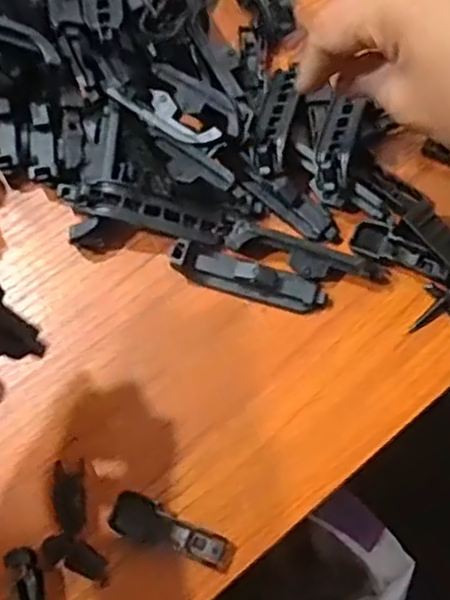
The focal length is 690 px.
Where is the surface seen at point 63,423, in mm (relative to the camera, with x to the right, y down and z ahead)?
(-73, 57, 325)

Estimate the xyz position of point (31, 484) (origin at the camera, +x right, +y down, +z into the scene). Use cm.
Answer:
(-8.5, 8.2, 31.8)

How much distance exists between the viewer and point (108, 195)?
1.089 ft

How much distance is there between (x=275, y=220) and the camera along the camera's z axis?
347 millimetres

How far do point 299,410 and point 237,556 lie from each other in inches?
2.76

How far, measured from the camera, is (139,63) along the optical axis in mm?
351

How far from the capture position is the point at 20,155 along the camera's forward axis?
0.363m

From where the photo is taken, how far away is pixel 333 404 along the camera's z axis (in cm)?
31.9

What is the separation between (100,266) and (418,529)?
0.268 metres

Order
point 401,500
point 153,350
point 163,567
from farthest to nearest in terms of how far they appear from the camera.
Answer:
point 401,500 → point 153,350 → point 163,567

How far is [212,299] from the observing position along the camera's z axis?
0.336 metres

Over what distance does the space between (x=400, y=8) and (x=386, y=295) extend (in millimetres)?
140

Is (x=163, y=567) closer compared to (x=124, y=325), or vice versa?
(x=163, y=567)

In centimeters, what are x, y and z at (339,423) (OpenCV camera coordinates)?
(5.3, 5.8, 31.7)

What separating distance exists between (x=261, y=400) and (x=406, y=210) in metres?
0.117

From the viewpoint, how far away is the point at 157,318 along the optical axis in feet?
1.105

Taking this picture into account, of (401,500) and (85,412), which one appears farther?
(401,500)

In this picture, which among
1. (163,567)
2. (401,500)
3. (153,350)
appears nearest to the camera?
(163,567)

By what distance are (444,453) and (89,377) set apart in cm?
25.3

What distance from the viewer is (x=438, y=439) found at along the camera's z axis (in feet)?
1.499

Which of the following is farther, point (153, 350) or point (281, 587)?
point (281, 587)

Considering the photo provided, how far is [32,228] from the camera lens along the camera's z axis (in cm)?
35.8

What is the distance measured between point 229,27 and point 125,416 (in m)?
0.219
